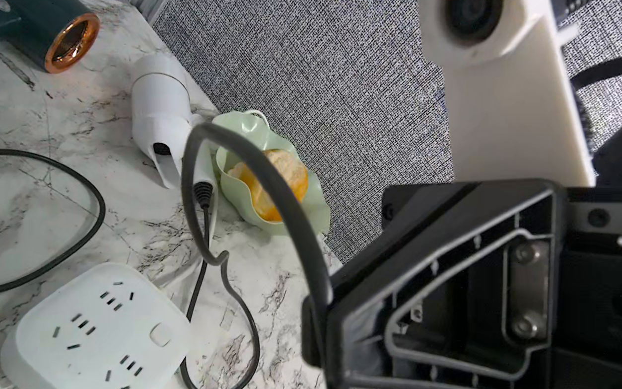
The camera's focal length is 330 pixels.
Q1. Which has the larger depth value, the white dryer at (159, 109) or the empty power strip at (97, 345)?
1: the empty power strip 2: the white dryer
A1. 2: the white dryer

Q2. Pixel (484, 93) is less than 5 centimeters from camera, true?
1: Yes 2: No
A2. 2: No

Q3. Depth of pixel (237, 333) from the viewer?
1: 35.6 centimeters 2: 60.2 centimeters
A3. 1: 35.6 centimeters

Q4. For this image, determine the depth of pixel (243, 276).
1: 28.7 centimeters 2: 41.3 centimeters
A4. 2: 41.3 centimeters

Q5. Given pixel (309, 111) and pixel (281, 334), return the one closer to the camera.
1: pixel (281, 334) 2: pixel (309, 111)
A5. 1: pixel (281, 334)

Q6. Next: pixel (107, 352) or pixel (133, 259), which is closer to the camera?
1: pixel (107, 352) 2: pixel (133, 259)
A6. 1: pixel (107, 352)

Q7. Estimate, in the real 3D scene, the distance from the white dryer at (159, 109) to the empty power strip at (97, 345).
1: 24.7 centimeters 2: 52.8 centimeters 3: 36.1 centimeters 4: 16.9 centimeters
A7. 1: 24.7 centimeters

